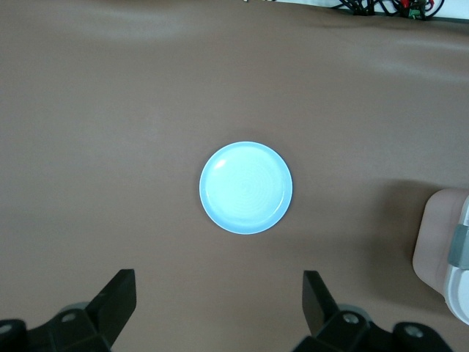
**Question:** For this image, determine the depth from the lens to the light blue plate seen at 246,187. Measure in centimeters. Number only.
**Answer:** 58.1

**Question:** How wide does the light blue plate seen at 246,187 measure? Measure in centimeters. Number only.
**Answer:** 18.5

